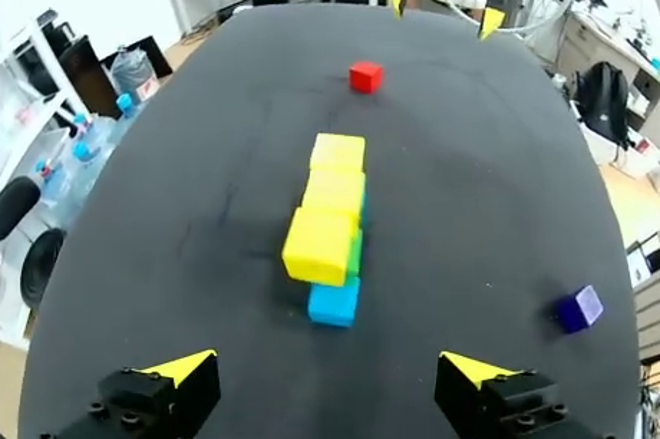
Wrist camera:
**Plotting raw top-origin pixel (x, y) centers on a standard y-up chart, which point sits nearer the chart's top, the purple cube @ column 578, row 310 or the yellow cube @ column 320, row 235?**
the purple cube

**Would moving the purple cube @ column 578, row 310 rightward in the camera view bring it horizontally closer to the red cube @ column 365, row 75?**
no

**If the photo is cropped starting at the lower edge, would the purple cube @ column 578, row 310 be removed before the yellow cube @ column 320, row 235?**
yes

**If the blue cube @ column 333, row 304 and the red cube @ column 365, row 75 were lined up directly in front of the lens without changing how far each is from it, which would stay fully visible, the blue cube @ column 333, row 304 or the red cube @ column 365, row 75?**
the blue cube

**If a tool must reach the blue cube @ column 333, row 304 from the side facing the purple cube @ column 578, row 310, is that right or left, from the camera's view?**
right

